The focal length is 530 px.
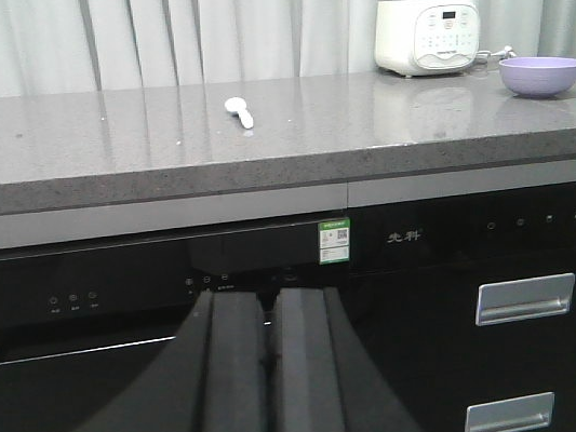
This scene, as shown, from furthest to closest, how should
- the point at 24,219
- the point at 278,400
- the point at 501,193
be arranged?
the point at 501,193, the point at 24,219, the point at 278,400

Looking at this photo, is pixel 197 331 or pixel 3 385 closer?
pixel 197 331

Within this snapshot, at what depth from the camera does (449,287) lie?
83.6 centimetres

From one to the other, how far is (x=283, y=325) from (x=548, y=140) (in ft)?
2.51

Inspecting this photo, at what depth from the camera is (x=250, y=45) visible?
1258 mm

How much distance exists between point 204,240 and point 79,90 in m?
0.70

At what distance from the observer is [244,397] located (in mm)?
84

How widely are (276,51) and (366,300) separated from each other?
0.70 metres

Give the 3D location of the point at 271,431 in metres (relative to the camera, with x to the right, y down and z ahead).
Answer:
(-0.002, 0.030, 0.077)

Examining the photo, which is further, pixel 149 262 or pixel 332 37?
pixel 332 37

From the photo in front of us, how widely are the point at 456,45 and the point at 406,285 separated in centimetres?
59.6

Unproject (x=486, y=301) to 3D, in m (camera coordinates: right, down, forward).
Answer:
(0.311, 0.134, 0.861)

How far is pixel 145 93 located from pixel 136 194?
1.788 ft

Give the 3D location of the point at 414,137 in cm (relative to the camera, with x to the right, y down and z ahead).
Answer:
(17.6, -11.0, 74.8)

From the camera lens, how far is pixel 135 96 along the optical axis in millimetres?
1123

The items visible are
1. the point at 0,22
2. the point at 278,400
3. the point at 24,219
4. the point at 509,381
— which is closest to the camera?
the point at 278,400

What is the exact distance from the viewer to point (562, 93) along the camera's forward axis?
96.4 centimetres

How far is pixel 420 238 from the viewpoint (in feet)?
2.61

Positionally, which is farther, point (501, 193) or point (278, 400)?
point (501, 193)

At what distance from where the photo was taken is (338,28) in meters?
1.27

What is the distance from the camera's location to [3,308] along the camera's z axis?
26.99 inches

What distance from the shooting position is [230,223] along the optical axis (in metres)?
0.72

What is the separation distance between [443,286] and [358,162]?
257 mm
